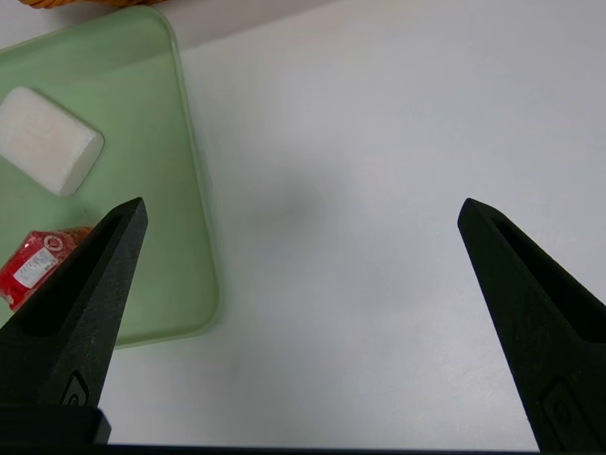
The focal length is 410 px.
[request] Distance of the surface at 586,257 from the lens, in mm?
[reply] Its depth is about 292 mm.
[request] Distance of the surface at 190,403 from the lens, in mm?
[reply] Its depth is about 314 mm.
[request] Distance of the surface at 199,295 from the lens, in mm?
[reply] Its depth is about 317 mm.
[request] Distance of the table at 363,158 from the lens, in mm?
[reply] Its depth is about 310 mm.
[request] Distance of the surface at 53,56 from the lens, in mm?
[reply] Its depth is about 338 mm.
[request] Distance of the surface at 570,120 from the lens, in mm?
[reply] Its depth is about 297 mm.
